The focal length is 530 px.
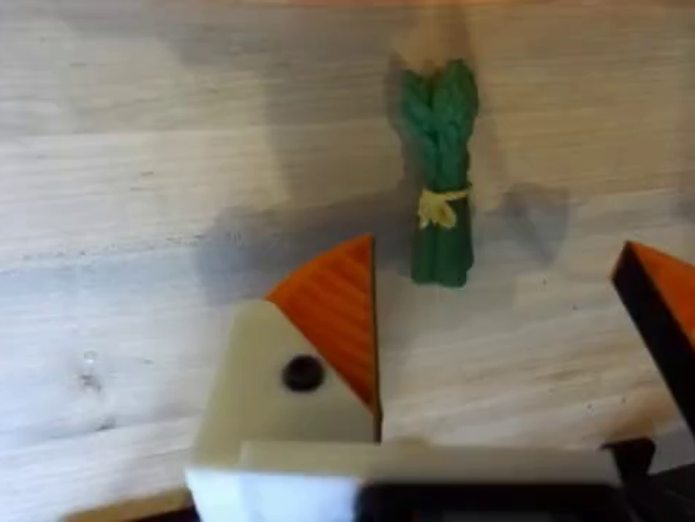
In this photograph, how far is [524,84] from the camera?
23.7cm

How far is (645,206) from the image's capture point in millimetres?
275

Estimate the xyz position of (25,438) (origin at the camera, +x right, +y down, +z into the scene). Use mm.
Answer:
(-137, 76, 230)

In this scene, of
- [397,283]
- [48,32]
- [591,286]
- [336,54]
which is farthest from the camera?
[591,286]

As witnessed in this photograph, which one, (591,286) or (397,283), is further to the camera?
(591,286)

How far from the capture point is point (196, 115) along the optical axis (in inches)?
8.21

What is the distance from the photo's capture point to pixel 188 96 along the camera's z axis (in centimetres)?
20.5

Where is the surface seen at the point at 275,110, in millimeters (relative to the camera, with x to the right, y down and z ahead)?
(-29, -61, 216)

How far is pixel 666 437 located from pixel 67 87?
37.8cm

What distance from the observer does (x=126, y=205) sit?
0.214 metres

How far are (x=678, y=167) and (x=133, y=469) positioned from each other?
0.313 metres

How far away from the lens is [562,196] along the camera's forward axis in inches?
10.28

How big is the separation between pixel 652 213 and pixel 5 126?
0.981ft

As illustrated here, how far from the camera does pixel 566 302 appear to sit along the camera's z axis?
28.6 centimetres

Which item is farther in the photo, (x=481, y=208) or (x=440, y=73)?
(x=481, y=208)

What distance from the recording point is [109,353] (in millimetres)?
232

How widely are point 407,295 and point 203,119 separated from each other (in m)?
0.123

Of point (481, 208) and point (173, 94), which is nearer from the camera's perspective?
point (173, 94)

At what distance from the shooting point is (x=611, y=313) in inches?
11.59

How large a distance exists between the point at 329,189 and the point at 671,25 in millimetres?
182

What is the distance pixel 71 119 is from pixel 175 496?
177mm

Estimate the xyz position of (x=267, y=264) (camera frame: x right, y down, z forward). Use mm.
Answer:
(-36, 2, 238)

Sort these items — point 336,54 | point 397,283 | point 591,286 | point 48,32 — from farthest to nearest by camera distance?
point 591,286 → point 397,283 → point 336,54 → point 48,32
